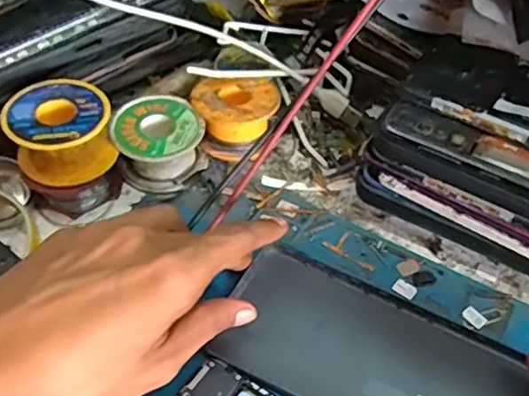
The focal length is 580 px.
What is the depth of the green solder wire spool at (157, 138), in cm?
35.6
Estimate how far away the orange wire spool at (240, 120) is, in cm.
36.7
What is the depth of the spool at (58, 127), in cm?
32.4
